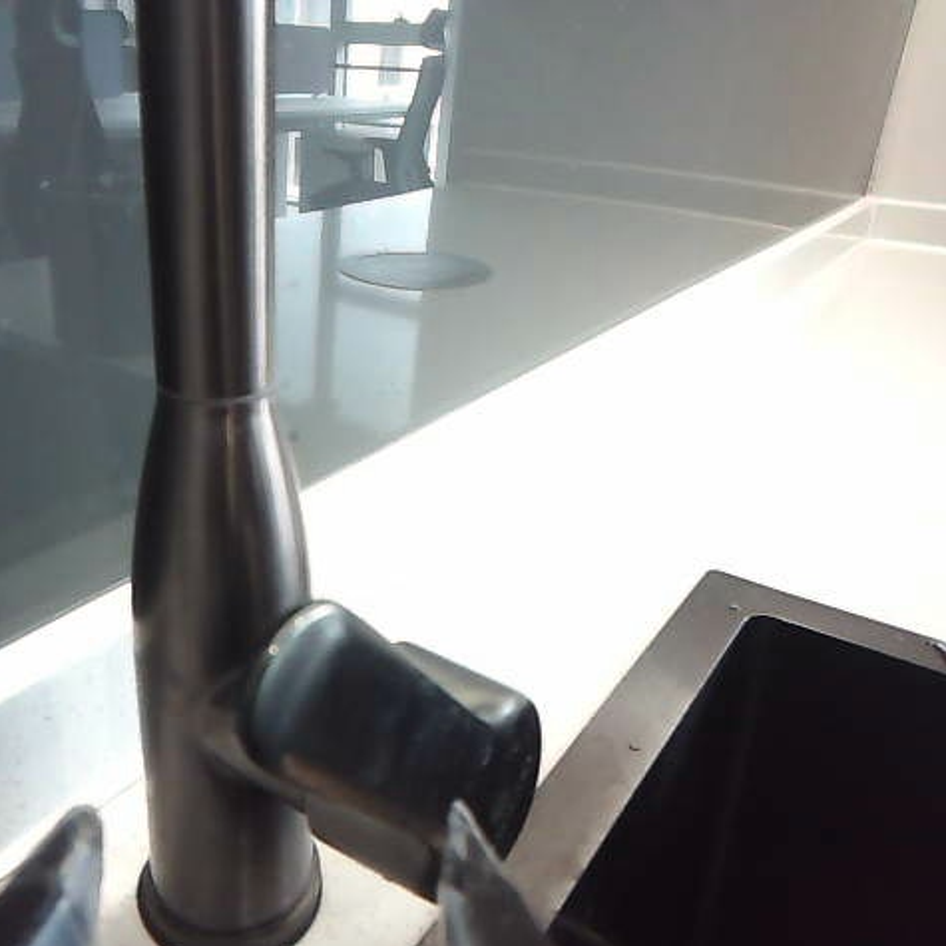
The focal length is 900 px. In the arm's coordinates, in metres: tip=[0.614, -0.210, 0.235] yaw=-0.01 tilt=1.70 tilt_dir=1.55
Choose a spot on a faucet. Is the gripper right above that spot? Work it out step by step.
Faucet: at (214, 498)
Where the gripper would land: below the image
Gap right in the image ≈ -0.021 m
Gap up in the image ≈ 0.093 m
Image right, in the arm's axes = (cos(yaw), sin(yaw)) = (cos(-0.01), sin(-0.01)) = (1.000, -0.010)
Image up, in the arm's axes = (-sin(yaw), cos(yaw)) = (0.010, 1.000)
Move = gap right × image right + gap up × image up = -0.021 × (1.000, -0.010) + 0.093 × (0.010, 1.000) = (-0.020, 0.093) m
Target = tip + move = (0.614, -0.210) + (-0.020, 0.093) = (0.594, -0.117) m
Distance to move = √((-0.020)² + 0.093²) = 0.095 m
Lined up (within 0.02 m)? 0.095 ≥ 0.02, so no
